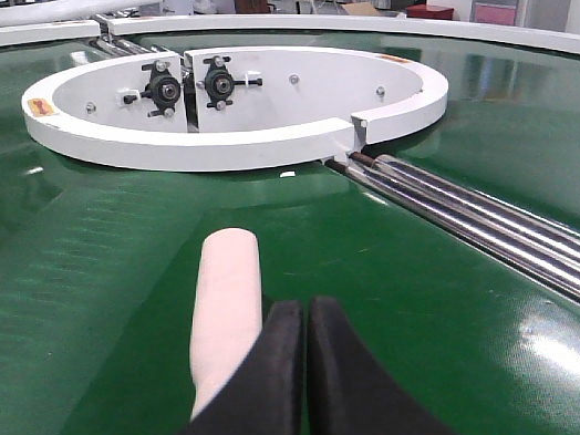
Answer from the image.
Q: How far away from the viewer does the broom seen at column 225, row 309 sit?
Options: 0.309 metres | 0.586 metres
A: 0.309 metres
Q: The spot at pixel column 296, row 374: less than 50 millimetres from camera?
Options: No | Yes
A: No
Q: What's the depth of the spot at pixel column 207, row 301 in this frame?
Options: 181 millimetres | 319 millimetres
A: 319 millimetres
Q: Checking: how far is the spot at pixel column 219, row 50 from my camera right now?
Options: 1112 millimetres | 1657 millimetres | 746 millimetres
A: 1112 millimetres
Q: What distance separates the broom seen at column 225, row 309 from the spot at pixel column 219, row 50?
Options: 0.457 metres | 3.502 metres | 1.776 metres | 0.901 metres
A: 0.901 metres
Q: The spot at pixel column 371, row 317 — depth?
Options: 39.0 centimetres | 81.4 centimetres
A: 39.0 centimetres
